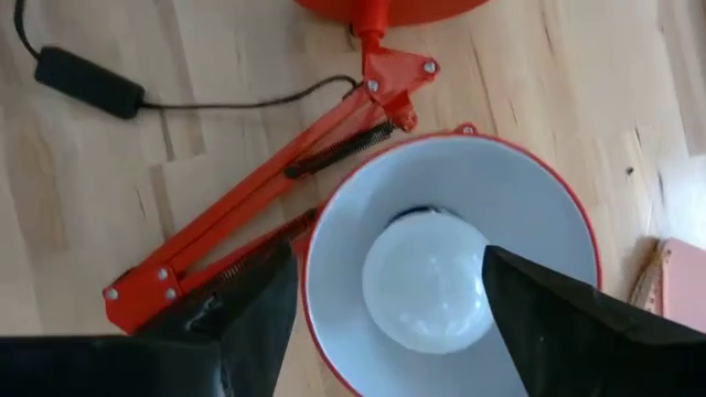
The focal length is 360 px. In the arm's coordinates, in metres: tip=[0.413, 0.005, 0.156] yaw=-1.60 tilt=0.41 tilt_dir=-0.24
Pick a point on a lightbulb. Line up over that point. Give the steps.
Lightbulb: pixel (425, 298)
Where the gripper would land: (372, 248)
Error right in the image ≈ 0.022 m
Error up in the image ≈ -0.020 m
Image right, in the arm's axes = (cos(yaw), sin(yaw)) = (cos(-1.60), sin(-1.60)) = (-0.029, -1.000)
Image up, in the arm's axes = (-sin(yaw), cos(yaw)) = (1.000, -0.029)
Move = error right * image right + error up * image up = 0.022 * (-0.029, -1.000) + (-0.020) * (1.000, -0.029) = (-0.021, -0.021) m
New position = tip + move = (0.413, 0.005) + (-0.021, -0.021) = (0.392, -0.016) m
Length of the move = sqrt((-0.021)^2 + (-0.021)^2) = 0.030 m
Lined up to begin with (within 0.02 m)? 0.030 >= 0.02, so no
